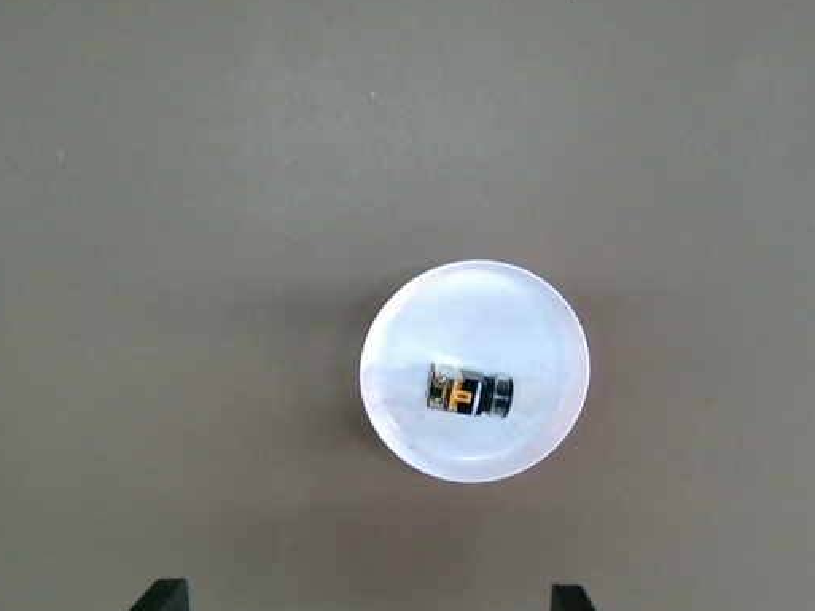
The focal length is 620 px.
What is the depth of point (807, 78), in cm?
46.2
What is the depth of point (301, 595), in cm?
56.6
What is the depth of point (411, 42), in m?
0.450
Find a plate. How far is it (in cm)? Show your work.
Location: (484, 320)
Edge pixels: (360, 371), (589, 371)
Span in pixels = 589 − 360 = 229 px
Physical span ≈ 18.6 cm
Distance from the camera = focal length × physical span / span in pixels = 620 × 18.6 / 229 = 50.4 cm
